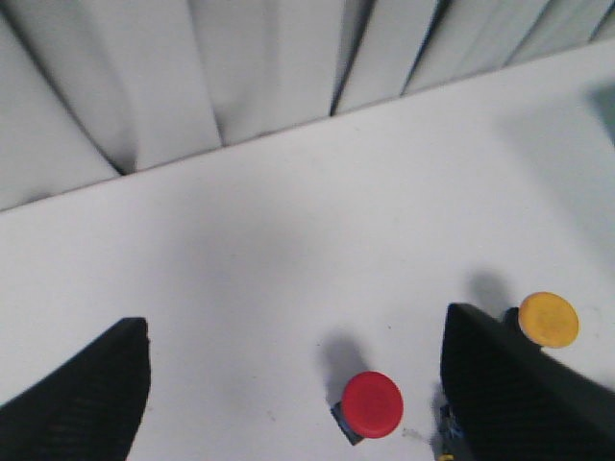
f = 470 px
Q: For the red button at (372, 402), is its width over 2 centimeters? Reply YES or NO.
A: YES
